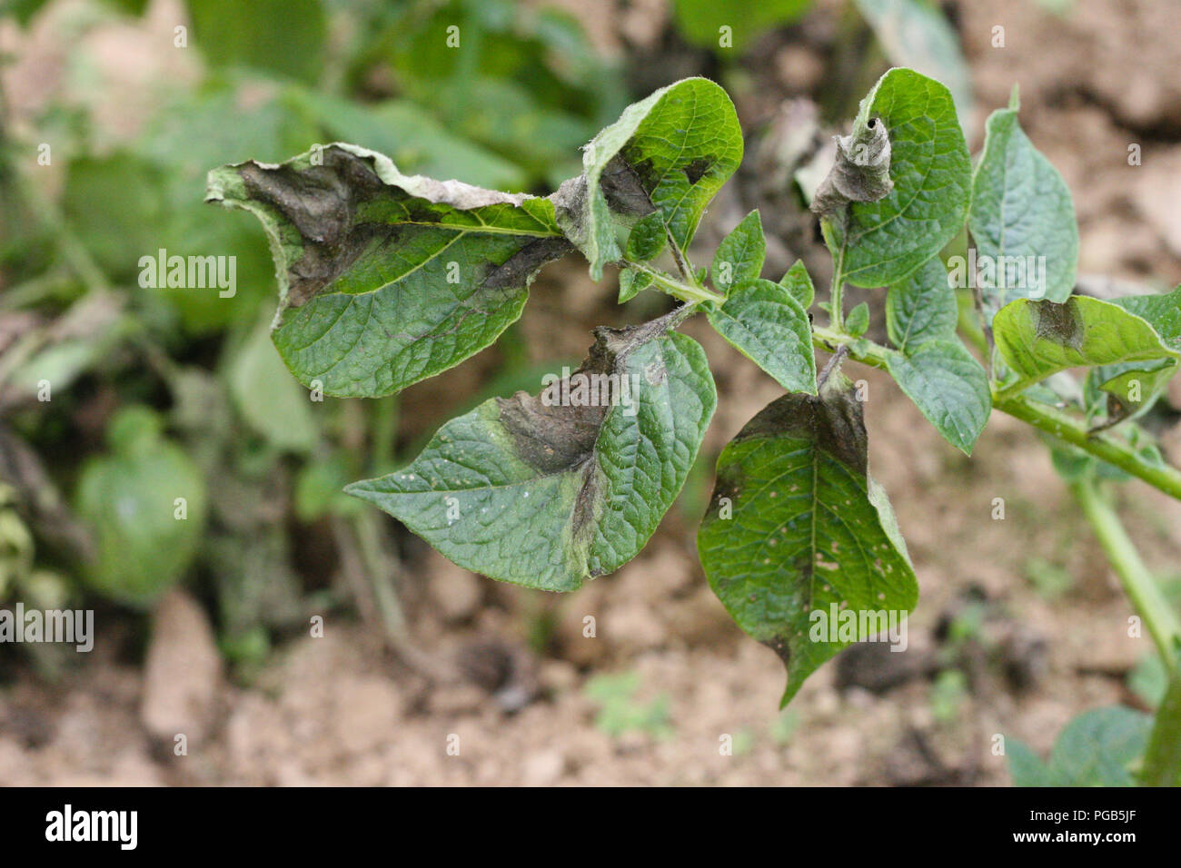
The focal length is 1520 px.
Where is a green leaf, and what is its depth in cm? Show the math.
Pixel: (563, 464)
Edge pixels: (425, 538), (712, 379)
Span in pixels = sqrt((712 - 425)**2 + (538 - 379)**2) = 328 px
Real span ~ 4.8 cm
Depth = focal length * real span / span in pixels = 1520 * 4.8 / 328 = 22.2 cm
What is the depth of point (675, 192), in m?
0.230
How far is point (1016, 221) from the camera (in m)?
0.271
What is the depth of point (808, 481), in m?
0.237
